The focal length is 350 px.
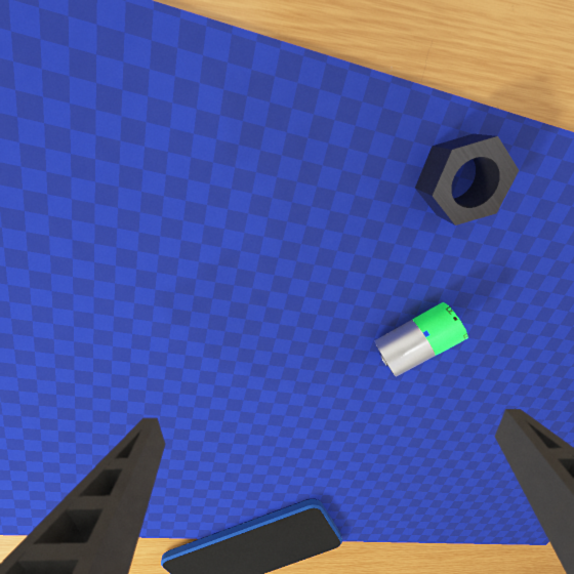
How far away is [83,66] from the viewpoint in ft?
0.503

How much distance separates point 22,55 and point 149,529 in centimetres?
34.0

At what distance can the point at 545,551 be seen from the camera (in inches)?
15.81

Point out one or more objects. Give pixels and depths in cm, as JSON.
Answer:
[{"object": "phone", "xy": [259, 543], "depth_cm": 31.4}, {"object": "nut", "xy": [483, 186], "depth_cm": 18.7}, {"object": "battery", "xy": [420, 338], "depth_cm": 21.3}]

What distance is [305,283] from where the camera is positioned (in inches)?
8.37

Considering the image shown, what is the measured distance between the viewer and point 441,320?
0.694ft

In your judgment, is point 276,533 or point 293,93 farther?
point 276,533

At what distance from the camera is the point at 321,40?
16.0 cm

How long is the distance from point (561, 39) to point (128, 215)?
0.757 ft

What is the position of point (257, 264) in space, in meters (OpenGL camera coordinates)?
(-0.017, 0.013, -0.204)

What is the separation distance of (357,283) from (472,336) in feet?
0.320

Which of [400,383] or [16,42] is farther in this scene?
[400,383]

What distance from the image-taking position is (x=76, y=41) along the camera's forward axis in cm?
14.9

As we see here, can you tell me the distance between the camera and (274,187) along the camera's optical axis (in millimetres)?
185

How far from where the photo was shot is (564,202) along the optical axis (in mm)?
208

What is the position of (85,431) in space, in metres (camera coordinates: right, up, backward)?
(-0.140, -0.100, -0.245)

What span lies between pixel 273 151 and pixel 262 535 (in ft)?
1.033

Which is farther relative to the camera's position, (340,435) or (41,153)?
(340,435)
